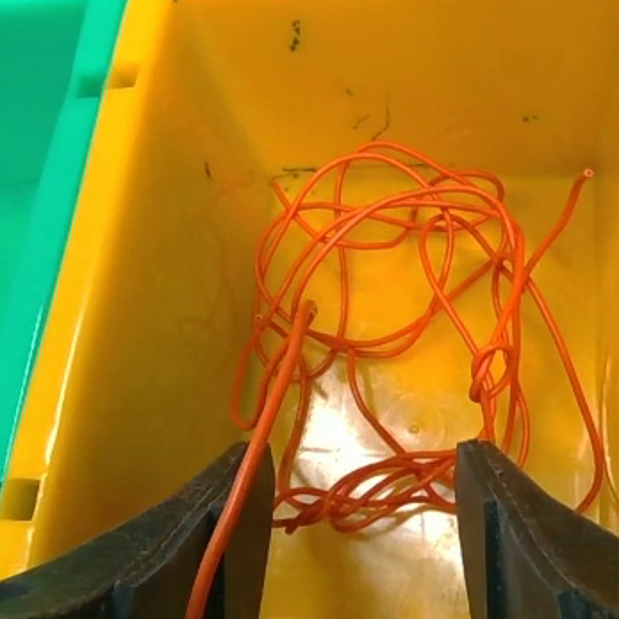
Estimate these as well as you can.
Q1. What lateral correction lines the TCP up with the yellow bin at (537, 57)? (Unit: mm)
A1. Right 41 mm.

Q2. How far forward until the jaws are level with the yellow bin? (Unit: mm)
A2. 79 mm.

